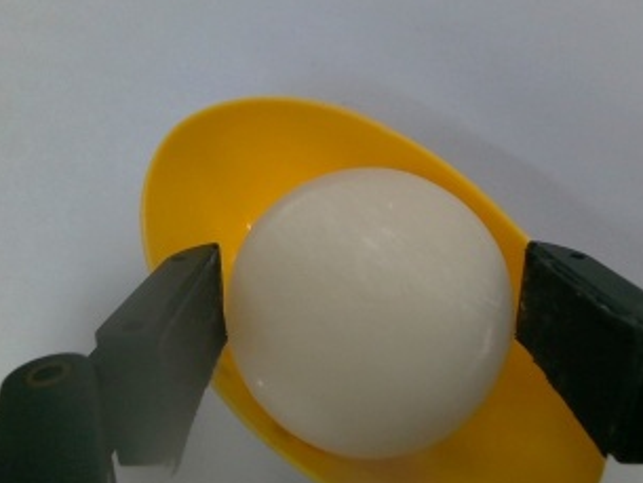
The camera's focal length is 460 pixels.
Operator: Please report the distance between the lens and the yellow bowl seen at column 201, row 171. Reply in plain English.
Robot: Somewhere near 13.2 cm.
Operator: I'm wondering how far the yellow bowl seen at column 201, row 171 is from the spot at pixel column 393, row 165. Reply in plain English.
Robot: About 5.4 cm, straight-line.
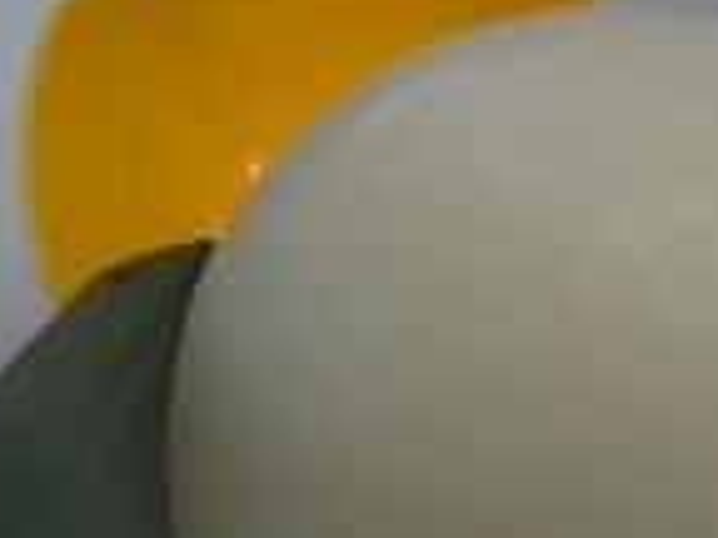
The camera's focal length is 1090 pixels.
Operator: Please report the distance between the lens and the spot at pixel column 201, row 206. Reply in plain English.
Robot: Somewhere near 15.0 cm.
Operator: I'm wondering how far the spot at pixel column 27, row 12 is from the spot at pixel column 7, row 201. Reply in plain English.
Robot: About 3.8 cm, straight-line.
